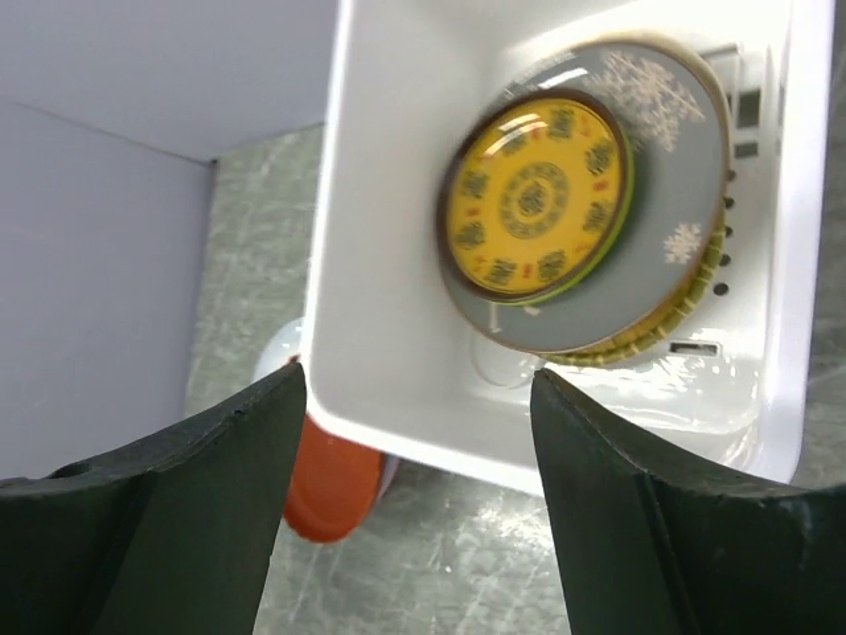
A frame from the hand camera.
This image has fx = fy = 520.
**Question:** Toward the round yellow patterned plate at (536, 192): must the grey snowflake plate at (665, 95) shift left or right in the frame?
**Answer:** Left.

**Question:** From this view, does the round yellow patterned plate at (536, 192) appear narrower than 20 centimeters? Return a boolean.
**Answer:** True

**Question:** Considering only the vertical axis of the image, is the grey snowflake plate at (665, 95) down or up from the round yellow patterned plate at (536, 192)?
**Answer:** Up.

